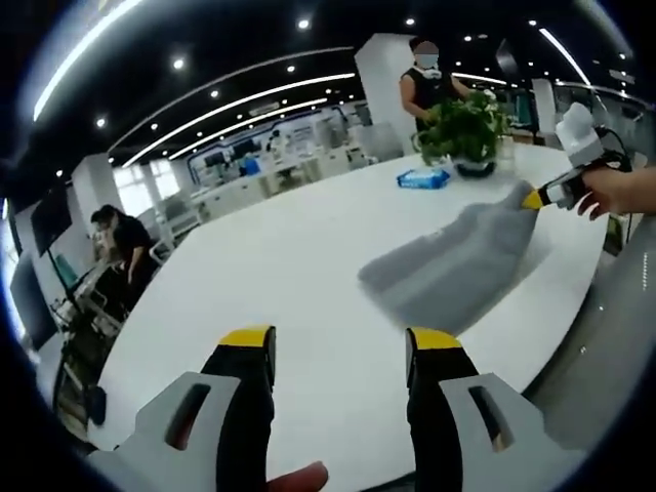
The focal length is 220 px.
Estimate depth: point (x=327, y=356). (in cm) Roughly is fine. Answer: 23 centimeters
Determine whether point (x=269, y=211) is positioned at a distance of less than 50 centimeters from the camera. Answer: no
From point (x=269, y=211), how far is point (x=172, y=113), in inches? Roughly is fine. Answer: 168 inches
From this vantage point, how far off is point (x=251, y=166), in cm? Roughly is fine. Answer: 290 centimeters
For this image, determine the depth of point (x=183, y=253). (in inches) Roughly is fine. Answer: 28 inches
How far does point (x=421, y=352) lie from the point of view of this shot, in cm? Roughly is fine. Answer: 8 centimeters
